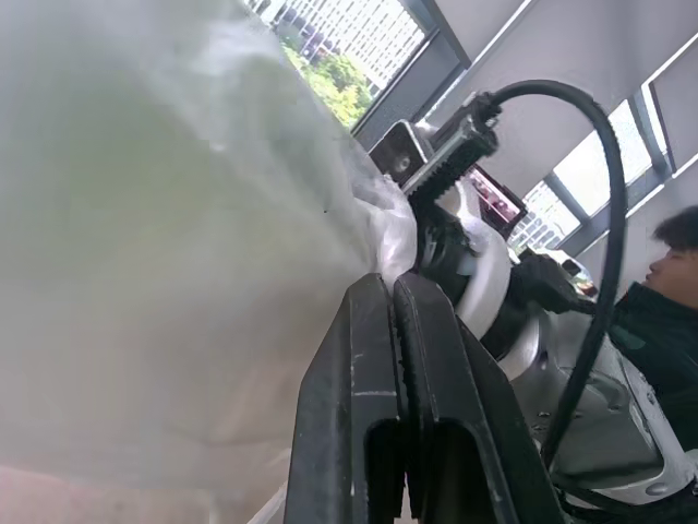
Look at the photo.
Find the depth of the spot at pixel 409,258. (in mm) 95 mm.
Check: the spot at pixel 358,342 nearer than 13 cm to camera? Yes.
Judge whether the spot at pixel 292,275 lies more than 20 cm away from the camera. No.
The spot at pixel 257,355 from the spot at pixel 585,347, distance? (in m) 0.118 m.
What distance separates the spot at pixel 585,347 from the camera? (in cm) 15.1 cm.
